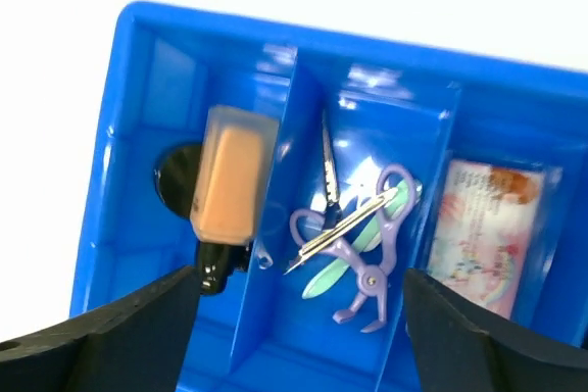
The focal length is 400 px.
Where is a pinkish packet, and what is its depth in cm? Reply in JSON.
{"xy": [488, 206], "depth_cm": 22.8}
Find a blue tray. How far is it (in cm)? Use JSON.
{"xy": [325, 388], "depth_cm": 23.6}
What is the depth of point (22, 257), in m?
0.33
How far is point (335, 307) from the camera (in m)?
0.27
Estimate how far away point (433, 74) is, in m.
0.17
